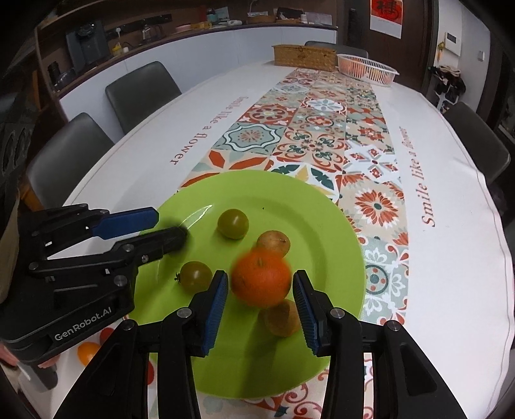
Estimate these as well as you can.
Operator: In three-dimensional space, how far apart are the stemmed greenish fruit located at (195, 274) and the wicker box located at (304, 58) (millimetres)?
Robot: 849 mm
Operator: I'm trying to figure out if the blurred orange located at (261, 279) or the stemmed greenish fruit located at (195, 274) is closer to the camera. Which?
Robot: the blurred orange
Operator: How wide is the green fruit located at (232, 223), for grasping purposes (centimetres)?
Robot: 2.9 cm
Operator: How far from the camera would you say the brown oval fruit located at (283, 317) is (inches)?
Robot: 5.0 in
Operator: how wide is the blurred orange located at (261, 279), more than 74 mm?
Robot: no
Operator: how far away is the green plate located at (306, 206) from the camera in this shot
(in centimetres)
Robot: 19.1 cm
